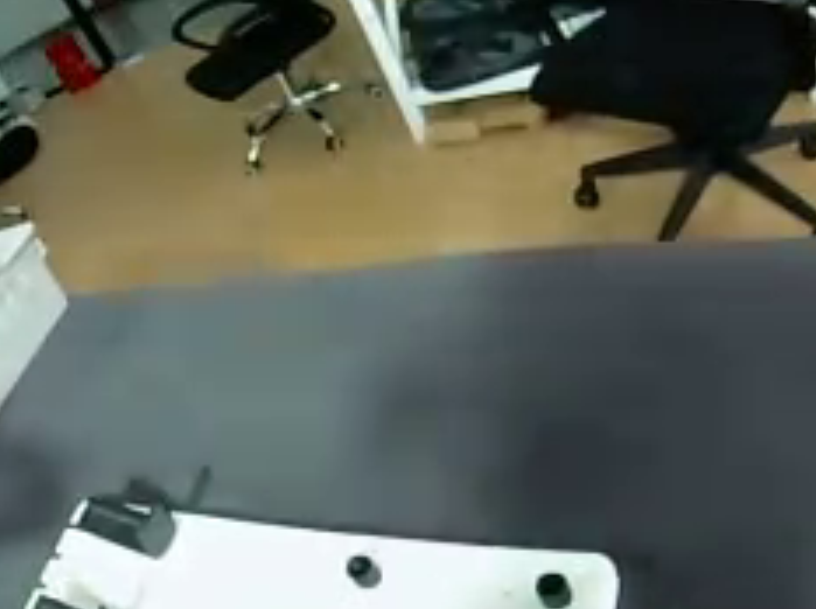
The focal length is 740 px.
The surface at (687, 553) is 0 in above the work surface.
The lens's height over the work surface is 10 in.
